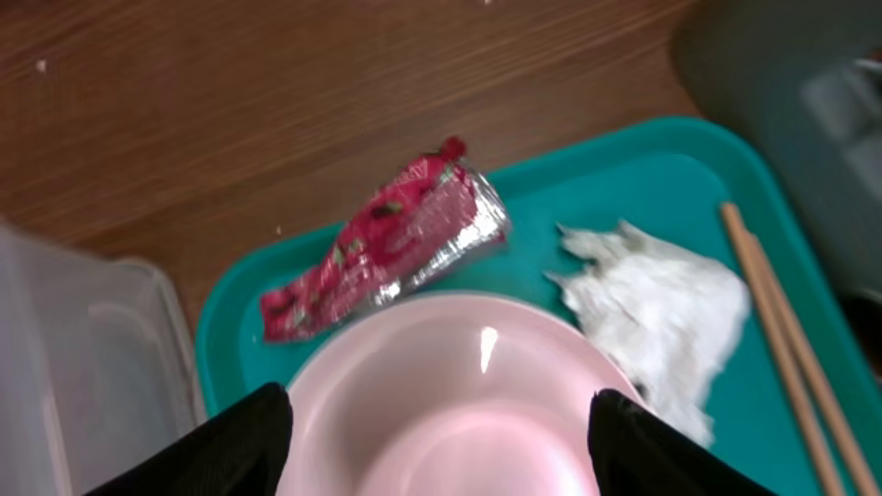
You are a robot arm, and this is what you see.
### how far is the wrapper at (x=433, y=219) away from the gripper tips
Options: 21.2 centimetres | 13.4 centimetres
13.4 centimetres

### Side offset from my fingertips to the round plate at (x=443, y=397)? Answer in centimetres.
Right 0.1 centimetres

